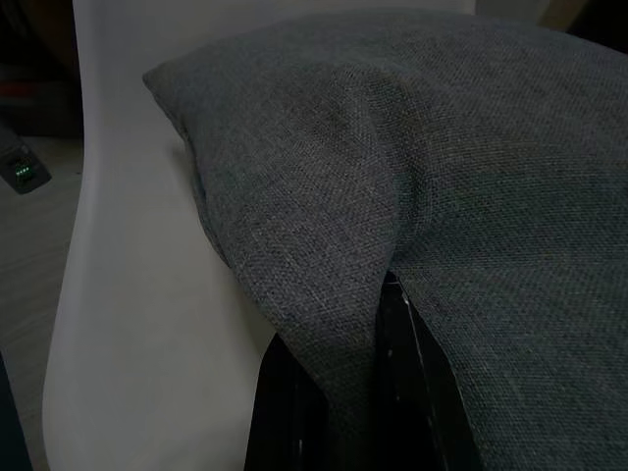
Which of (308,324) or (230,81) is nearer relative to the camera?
(308,324)

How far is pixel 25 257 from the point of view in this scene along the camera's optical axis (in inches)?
34.31

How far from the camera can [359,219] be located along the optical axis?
0.087 m

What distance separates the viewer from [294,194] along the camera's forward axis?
0.092 m

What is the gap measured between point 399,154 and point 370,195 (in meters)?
0.020

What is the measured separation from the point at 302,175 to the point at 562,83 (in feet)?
0.294

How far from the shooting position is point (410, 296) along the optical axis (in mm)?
104

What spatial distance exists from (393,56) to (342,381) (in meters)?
0.104

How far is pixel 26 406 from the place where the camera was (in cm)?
73.3

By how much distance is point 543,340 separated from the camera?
9.5 cm

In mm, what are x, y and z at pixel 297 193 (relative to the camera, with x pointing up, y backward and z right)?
(9, -92, -5)

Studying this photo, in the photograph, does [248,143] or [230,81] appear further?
[230,81]

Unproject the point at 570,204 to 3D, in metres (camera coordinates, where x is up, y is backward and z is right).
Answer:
(0.008, -0.107, 0.067)

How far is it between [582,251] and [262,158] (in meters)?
0.089

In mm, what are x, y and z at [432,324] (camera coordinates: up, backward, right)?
(-22, -98, 28)

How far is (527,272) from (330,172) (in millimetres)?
58

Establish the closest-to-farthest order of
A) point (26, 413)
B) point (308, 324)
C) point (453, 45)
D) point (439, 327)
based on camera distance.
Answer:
point (308, 324) < point (439, 327) < point (453, 45) < point (26, 413)

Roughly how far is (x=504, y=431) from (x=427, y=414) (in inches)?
1.27

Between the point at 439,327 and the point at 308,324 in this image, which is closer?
the point at 308,324

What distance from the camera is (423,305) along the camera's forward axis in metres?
0.102

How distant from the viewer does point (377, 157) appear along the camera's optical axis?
3.93 inches

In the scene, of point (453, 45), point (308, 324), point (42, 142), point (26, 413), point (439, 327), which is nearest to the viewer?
point (308, 324)

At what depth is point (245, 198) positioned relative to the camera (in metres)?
0.099
